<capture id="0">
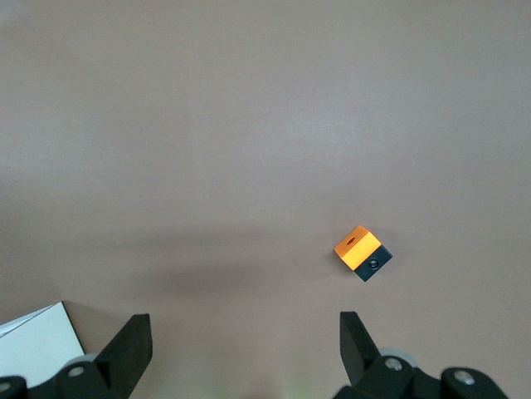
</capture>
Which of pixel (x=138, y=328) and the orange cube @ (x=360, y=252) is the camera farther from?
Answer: The orange cube @ (x=360, y=252), it's more distant.
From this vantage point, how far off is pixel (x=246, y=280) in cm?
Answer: Estimated at 66.7cm.
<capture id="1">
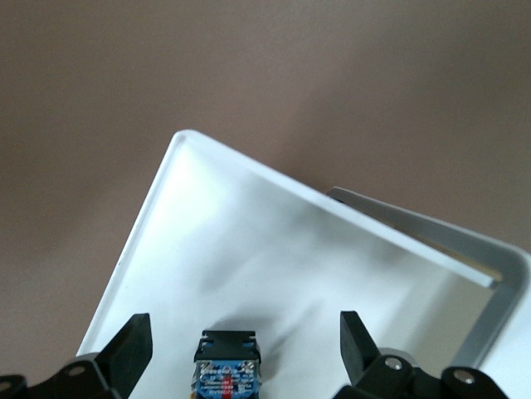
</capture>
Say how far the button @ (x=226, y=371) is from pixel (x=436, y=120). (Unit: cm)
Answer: My estimate is 37.4cm.
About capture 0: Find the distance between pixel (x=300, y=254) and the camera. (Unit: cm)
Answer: Looks like 66.0cm.
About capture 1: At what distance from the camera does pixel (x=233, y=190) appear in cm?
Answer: Looks like 17.6cm.
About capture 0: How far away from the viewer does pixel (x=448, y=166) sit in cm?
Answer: Around 63.5cm.
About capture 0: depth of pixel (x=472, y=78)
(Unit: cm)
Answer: About 61.8cm from the camera.
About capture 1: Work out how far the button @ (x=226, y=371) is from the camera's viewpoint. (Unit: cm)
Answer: About 17.6cm from the camera.
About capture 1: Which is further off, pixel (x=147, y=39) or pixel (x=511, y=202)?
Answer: Looks like pixel (x=511, y=202).
